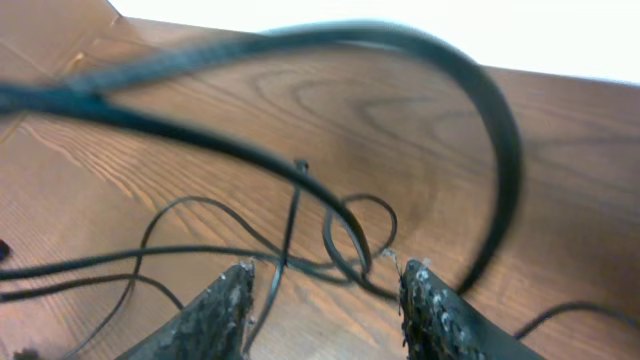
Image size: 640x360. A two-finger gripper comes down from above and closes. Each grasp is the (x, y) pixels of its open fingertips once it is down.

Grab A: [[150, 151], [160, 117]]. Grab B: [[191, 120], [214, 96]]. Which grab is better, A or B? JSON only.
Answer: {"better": "A", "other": "misses"}

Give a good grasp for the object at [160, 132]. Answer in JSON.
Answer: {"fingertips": [[148, 148], [174, 118]]}

